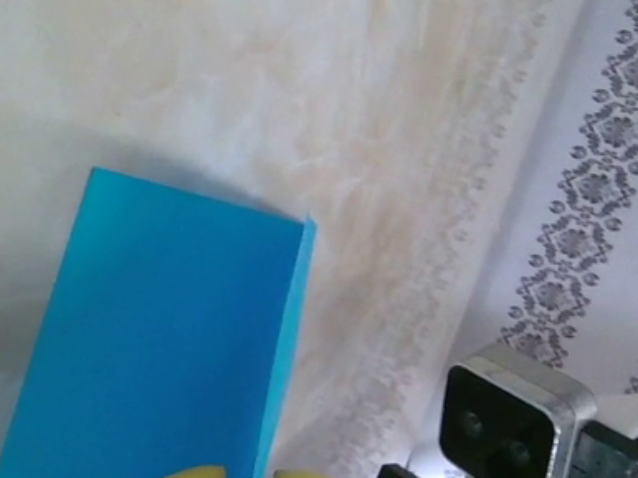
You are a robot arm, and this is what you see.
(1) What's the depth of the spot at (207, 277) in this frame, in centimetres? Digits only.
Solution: 9.7
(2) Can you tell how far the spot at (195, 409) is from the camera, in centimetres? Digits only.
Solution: 9.6
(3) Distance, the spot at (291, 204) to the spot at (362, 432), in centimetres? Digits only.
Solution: 25.5
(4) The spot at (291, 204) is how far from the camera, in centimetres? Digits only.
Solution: 17.0
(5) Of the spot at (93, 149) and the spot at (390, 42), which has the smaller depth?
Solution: spot at (93, 149)
